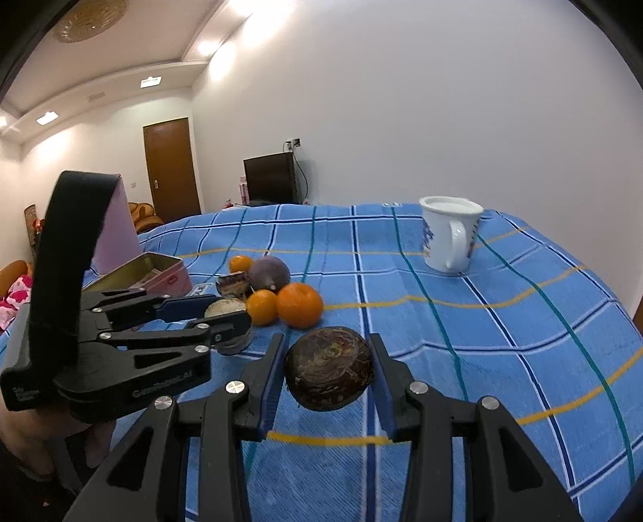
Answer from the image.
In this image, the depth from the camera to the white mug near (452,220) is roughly 289mm.
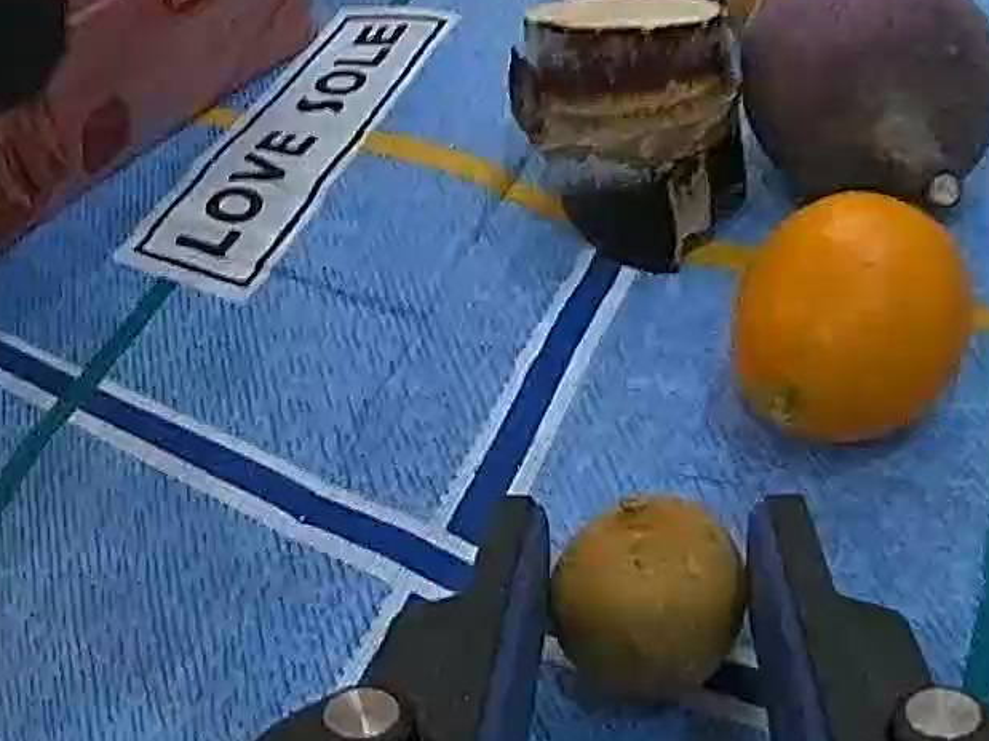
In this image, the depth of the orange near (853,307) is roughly 138mm.
